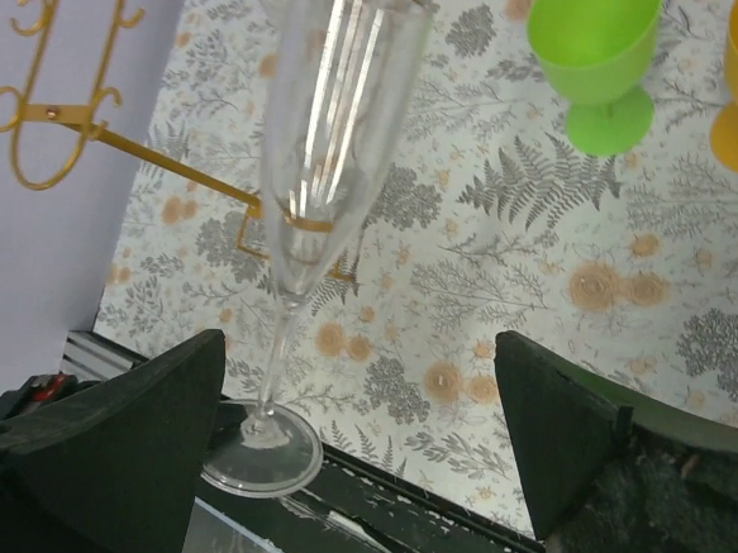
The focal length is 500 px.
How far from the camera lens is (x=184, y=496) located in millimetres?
115

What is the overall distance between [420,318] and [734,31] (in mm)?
345

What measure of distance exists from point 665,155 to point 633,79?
0.121 metres

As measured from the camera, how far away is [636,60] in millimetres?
329

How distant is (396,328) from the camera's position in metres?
0.546

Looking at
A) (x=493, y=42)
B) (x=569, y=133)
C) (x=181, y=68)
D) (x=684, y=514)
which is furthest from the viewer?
(x=181, y=68)

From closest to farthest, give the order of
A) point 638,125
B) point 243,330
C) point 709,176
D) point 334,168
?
point 334,168 → point 709,176 → point 638,125 → point 243,330

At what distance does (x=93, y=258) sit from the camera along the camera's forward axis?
86.2 cm

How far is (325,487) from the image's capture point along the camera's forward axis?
1.827 ft

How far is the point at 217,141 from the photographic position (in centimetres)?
74.0

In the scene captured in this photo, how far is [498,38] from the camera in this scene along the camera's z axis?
541 mm

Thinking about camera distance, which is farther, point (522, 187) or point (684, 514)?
point (522, 187)

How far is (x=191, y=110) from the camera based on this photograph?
30.83 inches

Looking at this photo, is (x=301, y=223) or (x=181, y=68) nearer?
(x=301, y=223)

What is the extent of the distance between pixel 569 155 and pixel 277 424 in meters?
0.388

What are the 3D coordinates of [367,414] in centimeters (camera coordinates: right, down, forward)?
(-0.2, 15.2, 54.6)

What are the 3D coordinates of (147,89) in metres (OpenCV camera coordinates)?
(-0.382, -0.323, 0.844)

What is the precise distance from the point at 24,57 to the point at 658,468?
3.010ft

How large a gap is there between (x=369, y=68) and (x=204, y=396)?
12.3 cm

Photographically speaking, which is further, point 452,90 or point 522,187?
point 452,90

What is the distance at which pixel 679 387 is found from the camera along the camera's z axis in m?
0.410

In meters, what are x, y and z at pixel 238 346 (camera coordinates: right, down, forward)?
(-0.173, 0.092, 0.655)

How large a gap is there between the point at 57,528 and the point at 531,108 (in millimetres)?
533
